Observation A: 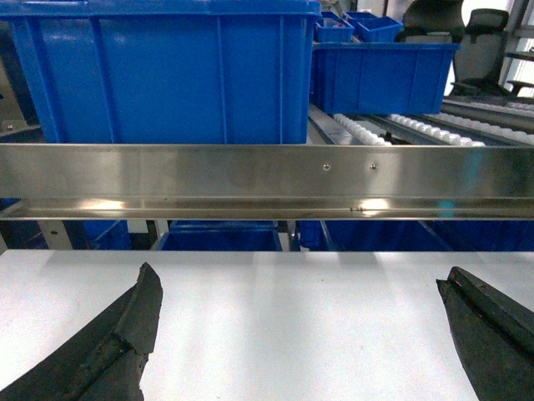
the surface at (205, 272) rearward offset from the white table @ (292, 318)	6.9 cm
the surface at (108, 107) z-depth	38.6 cm
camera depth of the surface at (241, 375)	34.7 cm
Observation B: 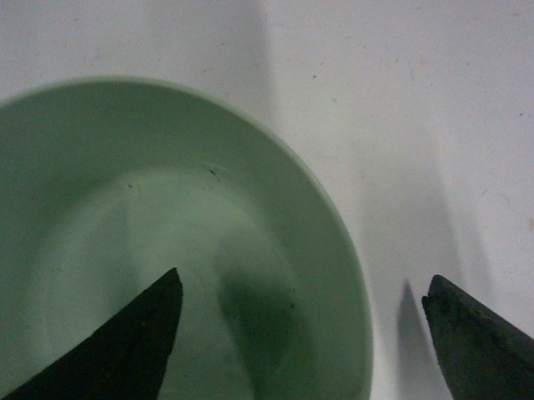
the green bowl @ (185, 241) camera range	11.8 cm
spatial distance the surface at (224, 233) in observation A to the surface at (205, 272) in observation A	59.5 cm
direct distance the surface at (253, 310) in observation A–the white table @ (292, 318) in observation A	4.9 cm
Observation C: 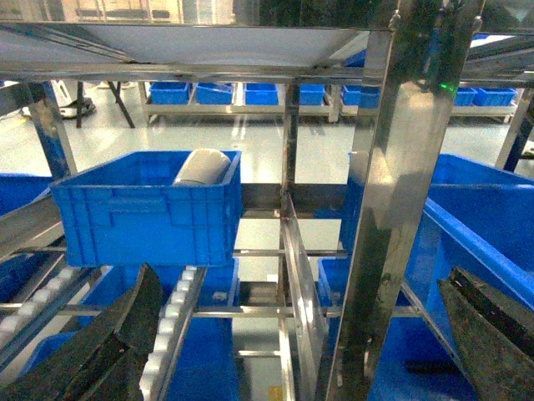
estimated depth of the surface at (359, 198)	20.1 cm
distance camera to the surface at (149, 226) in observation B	12.0 cm
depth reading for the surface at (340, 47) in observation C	25.5 cm
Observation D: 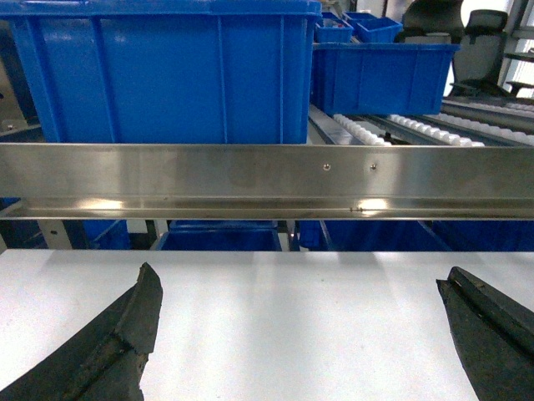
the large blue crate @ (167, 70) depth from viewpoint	37.4 cm
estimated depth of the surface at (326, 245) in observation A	104.6 cm
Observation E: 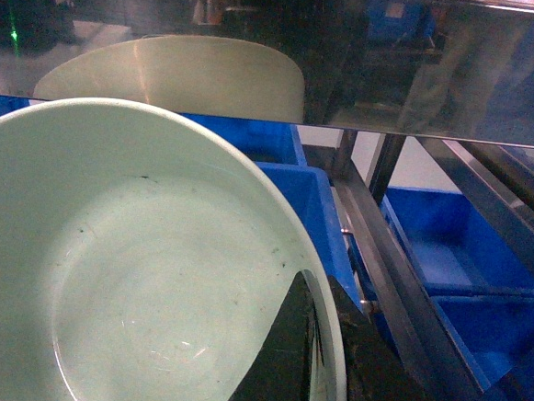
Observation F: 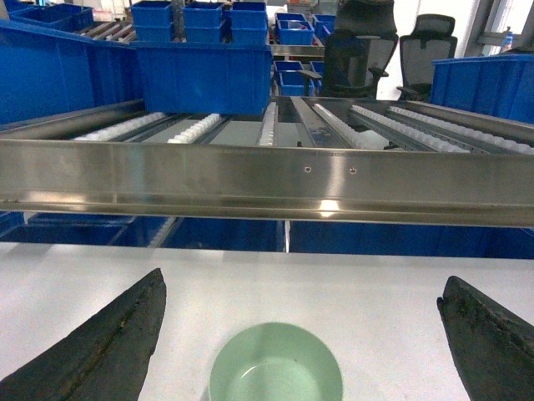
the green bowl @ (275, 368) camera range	35.4 cm
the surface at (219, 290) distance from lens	45.3 cm
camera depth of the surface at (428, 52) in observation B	13.1 cm
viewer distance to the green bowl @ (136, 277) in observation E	12.2 cm
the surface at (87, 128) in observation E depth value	8.8 cm
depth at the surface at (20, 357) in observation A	36.2 cm
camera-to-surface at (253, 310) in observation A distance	42.3 cm
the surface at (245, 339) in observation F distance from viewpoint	34.4 cm
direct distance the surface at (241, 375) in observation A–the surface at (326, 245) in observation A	72.8 cm
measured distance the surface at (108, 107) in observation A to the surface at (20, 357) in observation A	29.4 cm
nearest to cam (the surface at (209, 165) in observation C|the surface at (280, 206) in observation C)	the surface at (209, 165) in observation C
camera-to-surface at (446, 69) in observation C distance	16.2 cm
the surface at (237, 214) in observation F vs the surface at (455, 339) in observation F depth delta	36.0 cm
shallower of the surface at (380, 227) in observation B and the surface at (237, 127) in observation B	the surface at (237, 127) in observation B
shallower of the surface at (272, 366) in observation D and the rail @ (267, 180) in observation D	the surface at (272, 366) in observation D
